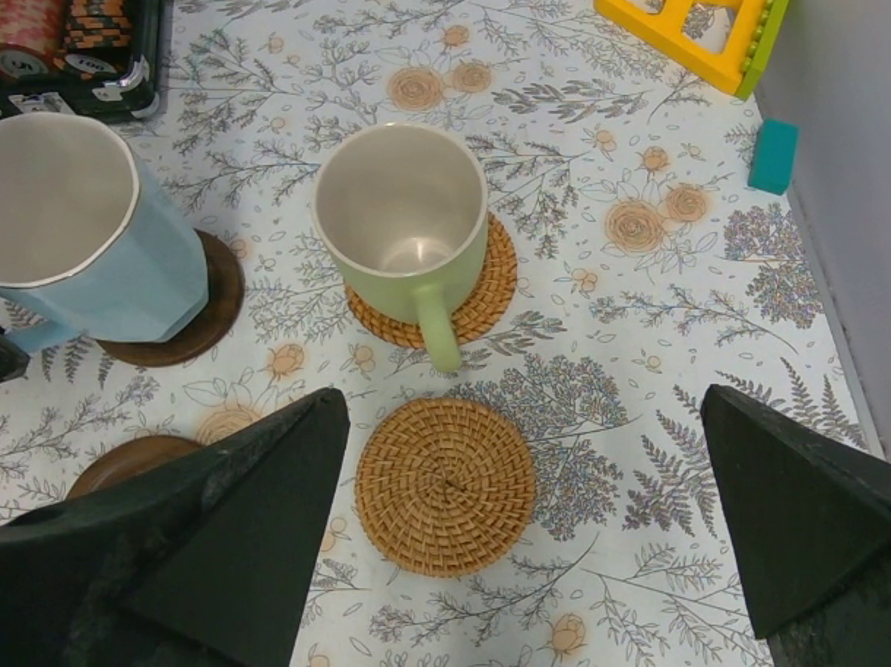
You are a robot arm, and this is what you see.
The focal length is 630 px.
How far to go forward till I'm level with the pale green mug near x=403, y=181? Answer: 18.7 centimeters forward.
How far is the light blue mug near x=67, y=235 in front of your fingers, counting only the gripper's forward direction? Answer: 14.1 centimeters along the approach axis.
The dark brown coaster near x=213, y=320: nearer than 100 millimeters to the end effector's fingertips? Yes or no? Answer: No
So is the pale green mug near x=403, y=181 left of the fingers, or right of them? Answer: Left, as far as I can tell.
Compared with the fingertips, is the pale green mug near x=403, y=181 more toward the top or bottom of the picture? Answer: The pale green mug near x=403, y=181 is closer to the top edge than the fingertips.
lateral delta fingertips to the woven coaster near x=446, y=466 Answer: Roughly 4.5 centimeters to the left for the woven coaster near x=446, y=466.
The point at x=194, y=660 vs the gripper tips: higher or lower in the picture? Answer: In the picture, the point at x=194, y=660 appears lower than the gripper tips.
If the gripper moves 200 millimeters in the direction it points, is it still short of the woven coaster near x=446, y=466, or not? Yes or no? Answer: No
